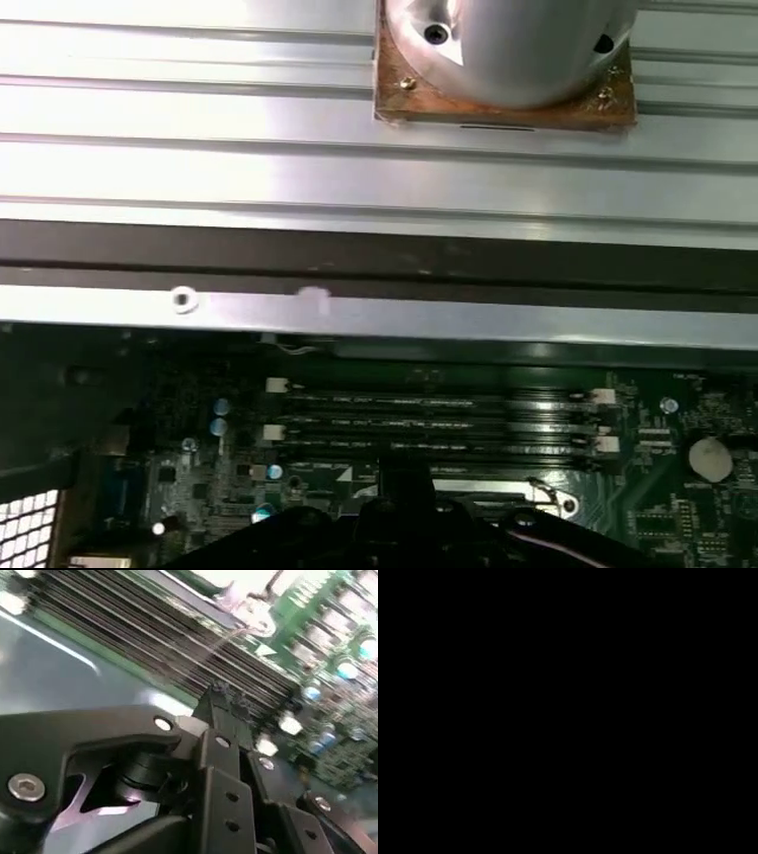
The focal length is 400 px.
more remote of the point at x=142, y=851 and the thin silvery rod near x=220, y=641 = thin silvery rod near x=220, y=641
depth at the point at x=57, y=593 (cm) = 20
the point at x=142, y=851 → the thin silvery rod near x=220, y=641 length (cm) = 15
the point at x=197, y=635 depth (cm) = 20
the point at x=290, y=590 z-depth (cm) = 18
